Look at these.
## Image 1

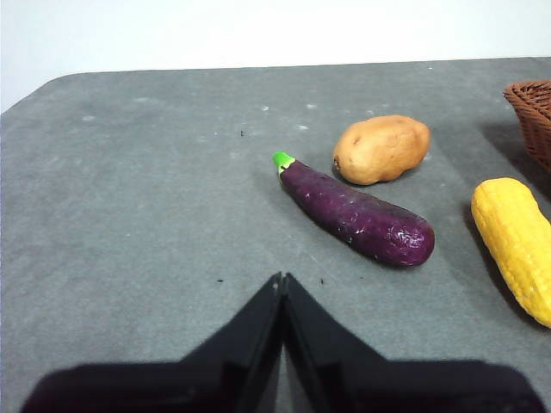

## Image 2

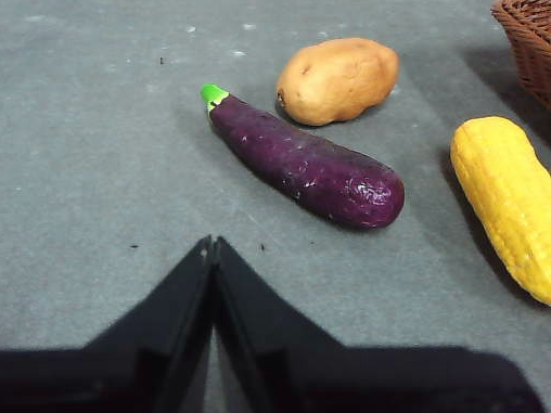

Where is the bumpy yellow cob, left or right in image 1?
Right
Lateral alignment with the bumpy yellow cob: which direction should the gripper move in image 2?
Right
